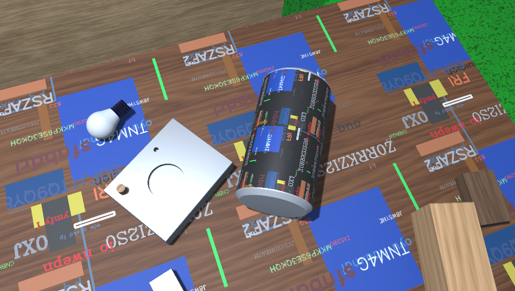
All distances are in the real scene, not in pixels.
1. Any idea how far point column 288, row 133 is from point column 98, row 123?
about 18cm
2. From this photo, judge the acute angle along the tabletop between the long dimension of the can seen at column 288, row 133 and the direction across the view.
about 78°
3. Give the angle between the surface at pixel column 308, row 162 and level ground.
about 38°
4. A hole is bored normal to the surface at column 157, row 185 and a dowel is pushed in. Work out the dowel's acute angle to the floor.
about 90°
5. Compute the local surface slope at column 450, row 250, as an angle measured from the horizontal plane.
about 0°
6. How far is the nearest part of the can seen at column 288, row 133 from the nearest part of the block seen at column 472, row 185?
about 14cm
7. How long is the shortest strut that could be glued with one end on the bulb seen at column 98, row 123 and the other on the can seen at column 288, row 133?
about 12cm
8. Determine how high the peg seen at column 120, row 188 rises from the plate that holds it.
about 1cm
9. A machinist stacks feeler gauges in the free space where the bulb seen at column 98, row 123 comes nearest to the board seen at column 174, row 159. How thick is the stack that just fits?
about 4cm
